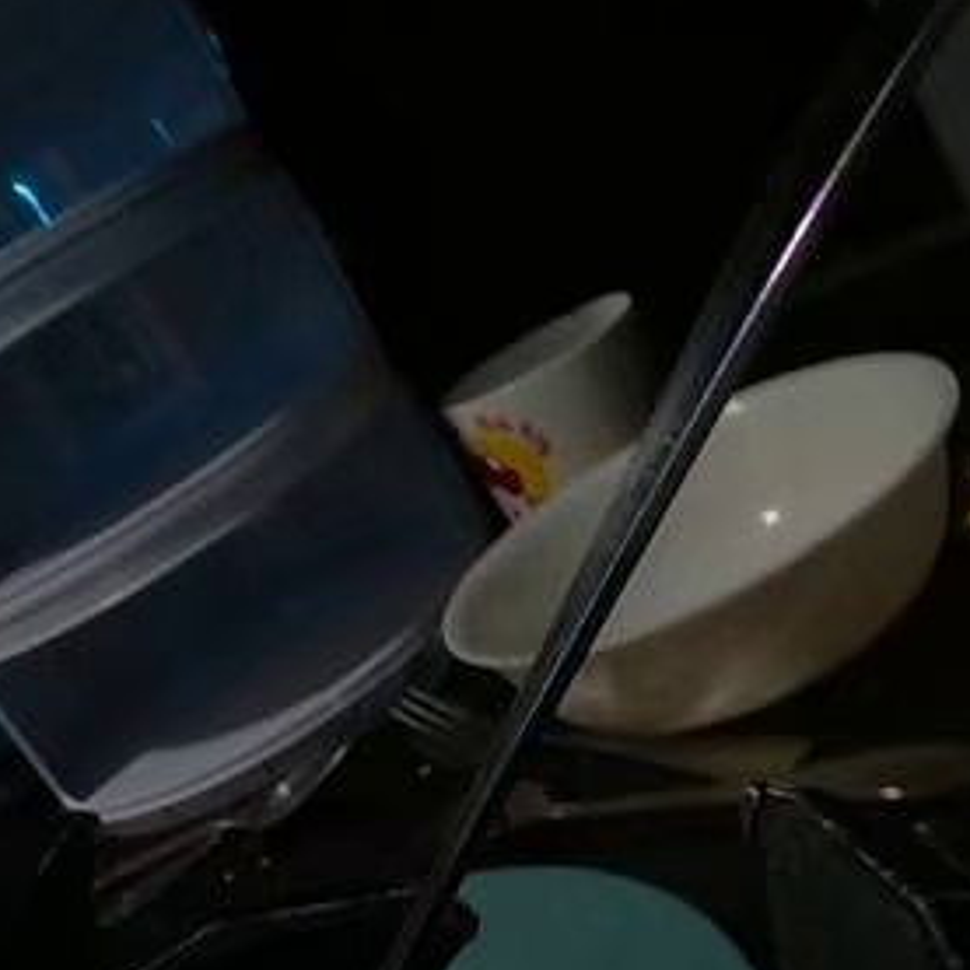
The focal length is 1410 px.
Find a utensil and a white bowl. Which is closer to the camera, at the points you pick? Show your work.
Utensil: pixel (555, 404), depth ≈ 52.1 cm
White bowl: pixel (845, 544), depth ≈ 34.6 cm
Comparison: 34.6 < 52.1
Answer: white bowl
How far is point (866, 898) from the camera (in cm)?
8.7
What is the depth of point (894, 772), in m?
0.324
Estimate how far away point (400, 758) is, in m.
0.490
